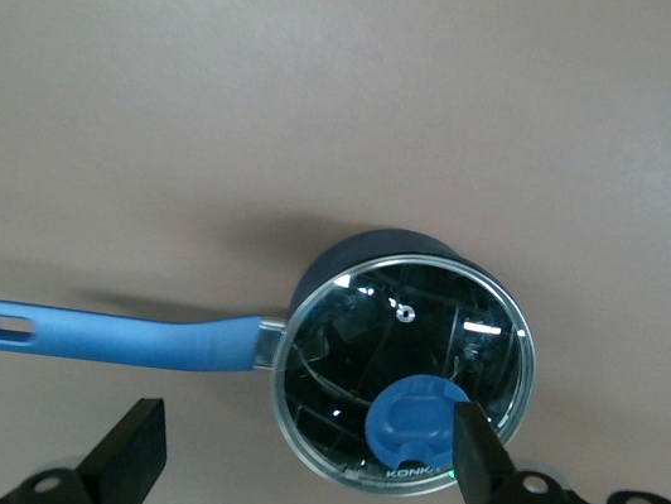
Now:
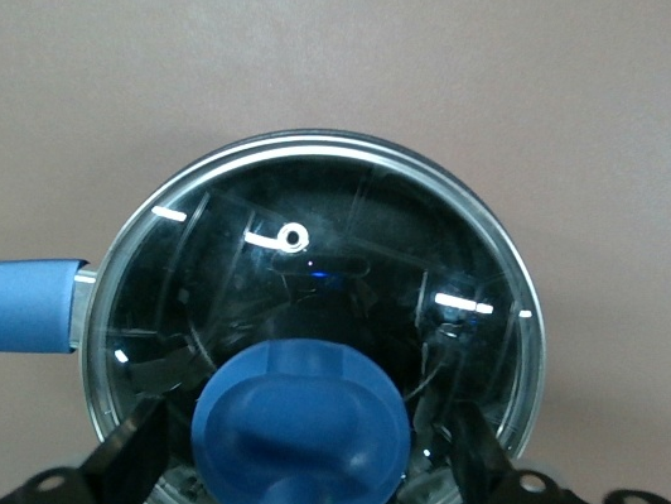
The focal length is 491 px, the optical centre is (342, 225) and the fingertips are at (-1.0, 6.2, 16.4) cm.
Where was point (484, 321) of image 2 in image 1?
[495, 339]
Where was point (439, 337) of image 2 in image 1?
[467, 354]
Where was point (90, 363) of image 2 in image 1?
[277, 380]
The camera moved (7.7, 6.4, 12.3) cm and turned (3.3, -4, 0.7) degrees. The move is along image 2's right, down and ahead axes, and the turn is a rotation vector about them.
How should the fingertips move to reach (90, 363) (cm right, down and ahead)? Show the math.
In image 1: (277, 380)
Lens distortion: small
With the camera's turn undone = (277, 380) rotated by (-3.3, 4, -0.7) degrees = (313, 411)
Shift in x = 313 - 90 = 223 px
Pixels from centre = 313 - 342 = -29 px
Depth = (focal length * move right - pixels from centre * move ahead) / shift = (491 * 7.7 - (-29) * 12.3) / 223 = (3780.7 - (-356.7)) / 223 = 4137.4 / 223 = 18.6 cm
Right of the camera = (x - centre x) * depth / focal length = (90 - 342) * 18.6 / 491 = -9.5 cm
Down from the camera = (y - centre y) * depth / focal length = (363 - 225) * 18.6 / 491 = 5.2 cm
From the fingertips = (right, down, depth) - fingertips = (-9.5, 5.2, 18.6) - (-1.0, 6.2, 16.4) = (-8.5, -1.0, 2.2) cm
Is that point where the fingertips would close? no
